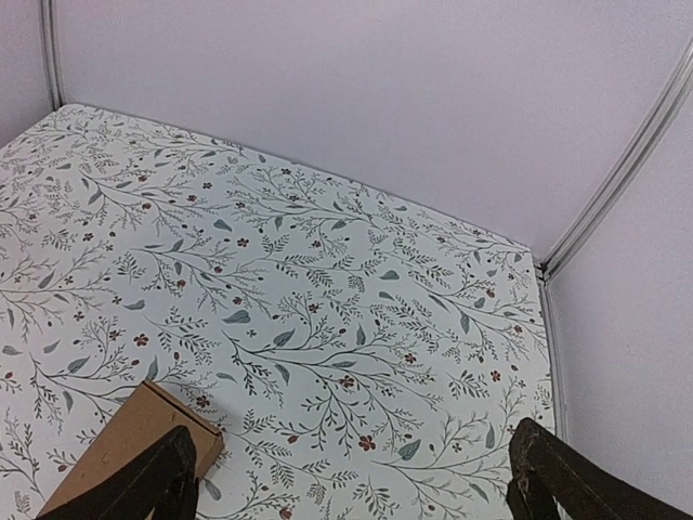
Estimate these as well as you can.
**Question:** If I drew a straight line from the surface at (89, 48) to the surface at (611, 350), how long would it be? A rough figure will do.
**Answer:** Straight line: 112 centimeters.

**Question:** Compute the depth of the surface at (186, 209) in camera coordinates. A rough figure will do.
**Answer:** 53 centimeters or so.

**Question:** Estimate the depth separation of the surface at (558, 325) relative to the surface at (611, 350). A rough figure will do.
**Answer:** About 14 centimeters further away.

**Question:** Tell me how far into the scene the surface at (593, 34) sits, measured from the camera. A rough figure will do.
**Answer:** It's 40 centimeters away.

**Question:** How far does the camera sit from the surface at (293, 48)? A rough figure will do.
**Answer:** The surface at (293, 48) sits about 53 centimeters away.

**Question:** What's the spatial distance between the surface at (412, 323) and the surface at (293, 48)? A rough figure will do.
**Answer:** approx 47 centimeters

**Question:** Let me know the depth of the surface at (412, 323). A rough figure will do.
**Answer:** It's 49 centimeters away.

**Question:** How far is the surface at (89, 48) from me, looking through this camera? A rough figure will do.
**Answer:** Roughly 57 centimeters.

